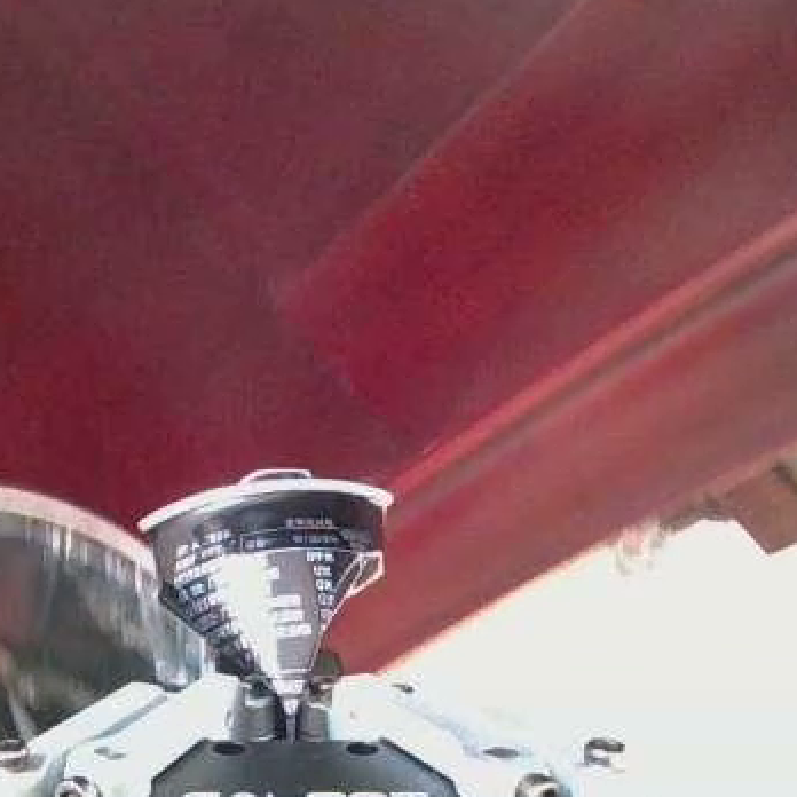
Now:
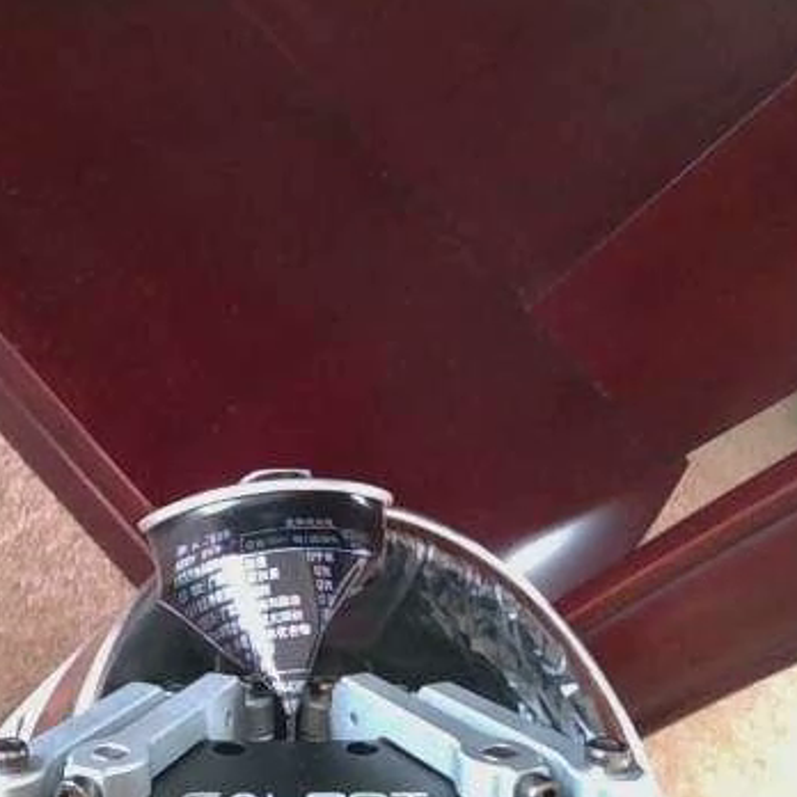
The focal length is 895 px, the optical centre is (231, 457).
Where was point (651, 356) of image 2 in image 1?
[391, 354]
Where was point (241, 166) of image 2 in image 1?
out of view
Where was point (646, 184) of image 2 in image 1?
[379, 188]
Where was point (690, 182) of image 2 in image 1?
[416, 187]
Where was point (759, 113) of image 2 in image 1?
[470, 125]
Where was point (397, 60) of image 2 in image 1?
[147, 54]
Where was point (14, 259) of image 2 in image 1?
out of view
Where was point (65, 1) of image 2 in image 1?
out of view
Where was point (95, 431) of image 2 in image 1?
out of view
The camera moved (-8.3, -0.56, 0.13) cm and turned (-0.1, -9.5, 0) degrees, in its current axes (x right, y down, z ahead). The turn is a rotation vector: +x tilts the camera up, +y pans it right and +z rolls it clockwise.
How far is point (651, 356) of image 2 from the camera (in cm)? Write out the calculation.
Match in image 1: (391, 354)
Lens distortion: small
Corrected for the turn = (391, 354) rotated by (0.1, 9.5, 0) degrees = (550, 348)
Shift in x = 550 − 651 = -101 px
Pixels from centre = 550 − 231 = 319 px
Depth = (focal length × move right − pixels from centre × move ahead) / shift = (895 × (-8.3) − 319 × 0.13) / (-101) = (-7428.5 − 41.47) / (-101) = -7469.97 / (-101) = 74.0 cm
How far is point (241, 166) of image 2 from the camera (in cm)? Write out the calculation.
Match in image 1: out of view, so can't triangulate
Depth by eye ≈ 70.2 cm
